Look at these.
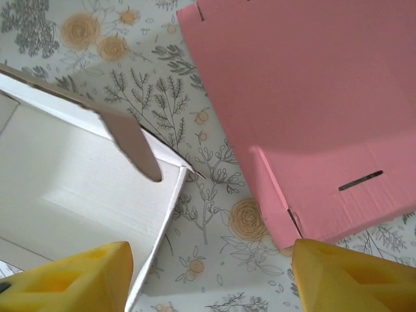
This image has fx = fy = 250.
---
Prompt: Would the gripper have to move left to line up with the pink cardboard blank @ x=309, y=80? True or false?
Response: false

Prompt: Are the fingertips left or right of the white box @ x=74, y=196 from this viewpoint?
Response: right

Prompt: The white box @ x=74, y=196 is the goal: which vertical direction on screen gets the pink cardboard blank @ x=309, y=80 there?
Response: down

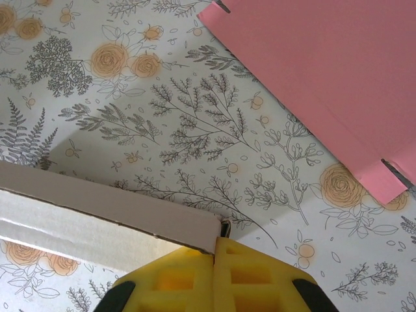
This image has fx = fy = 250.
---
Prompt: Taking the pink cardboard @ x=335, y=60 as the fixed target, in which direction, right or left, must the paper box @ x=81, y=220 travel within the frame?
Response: right

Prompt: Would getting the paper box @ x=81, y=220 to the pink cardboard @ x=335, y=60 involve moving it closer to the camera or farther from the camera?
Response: farther

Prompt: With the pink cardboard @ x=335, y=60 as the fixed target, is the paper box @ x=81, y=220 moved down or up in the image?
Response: up

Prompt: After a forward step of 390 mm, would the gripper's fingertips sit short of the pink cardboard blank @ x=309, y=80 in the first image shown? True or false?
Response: false

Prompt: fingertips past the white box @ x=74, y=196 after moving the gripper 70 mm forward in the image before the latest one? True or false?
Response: false

